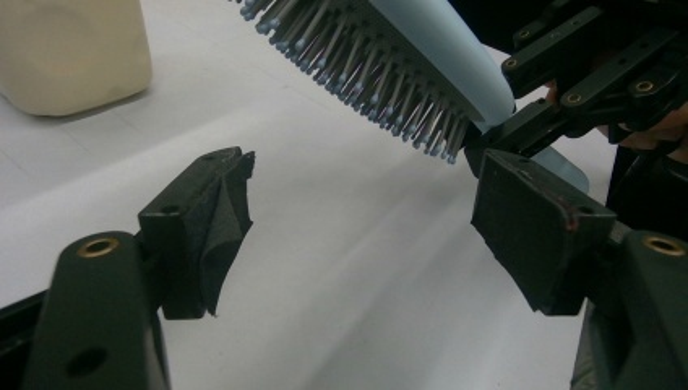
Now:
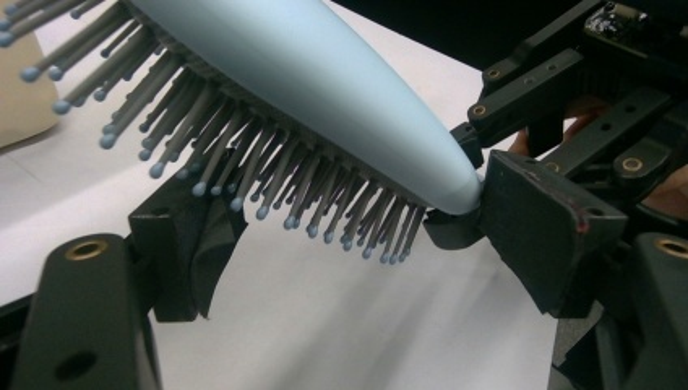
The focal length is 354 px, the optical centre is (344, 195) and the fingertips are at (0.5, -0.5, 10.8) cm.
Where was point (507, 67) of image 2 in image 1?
[535, 27]
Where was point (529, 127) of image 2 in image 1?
[557, 79]
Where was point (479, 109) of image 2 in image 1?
[511, 62]
